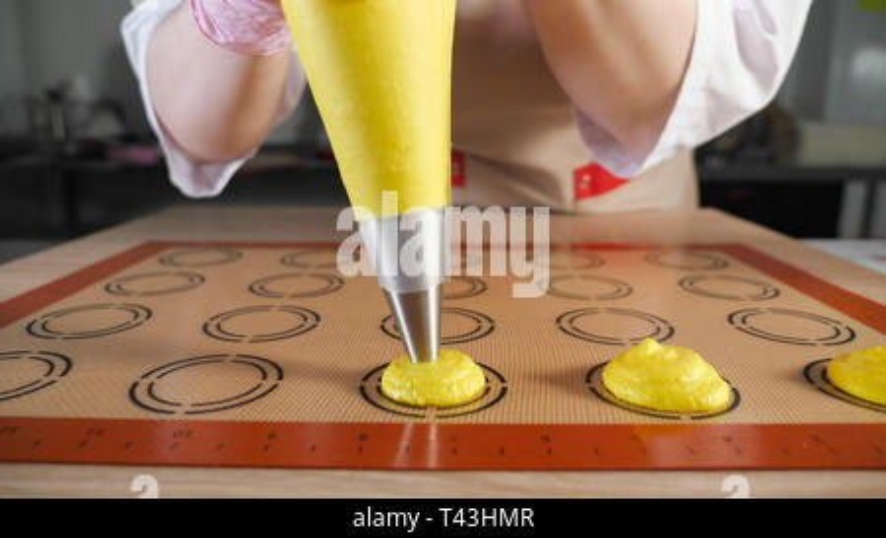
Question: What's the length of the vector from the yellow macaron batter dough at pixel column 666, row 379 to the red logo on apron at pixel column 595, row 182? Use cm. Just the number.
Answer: 29

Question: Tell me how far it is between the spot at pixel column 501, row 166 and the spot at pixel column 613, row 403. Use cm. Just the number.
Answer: 30

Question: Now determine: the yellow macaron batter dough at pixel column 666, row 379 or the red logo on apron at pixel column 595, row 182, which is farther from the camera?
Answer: red logo on apron

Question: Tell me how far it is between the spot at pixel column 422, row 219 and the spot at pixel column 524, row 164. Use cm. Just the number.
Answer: 30

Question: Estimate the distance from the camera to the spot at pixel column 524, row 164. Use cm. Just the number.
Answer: 57

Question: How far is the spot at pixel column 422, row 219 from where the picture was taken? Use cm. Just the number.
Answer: 28

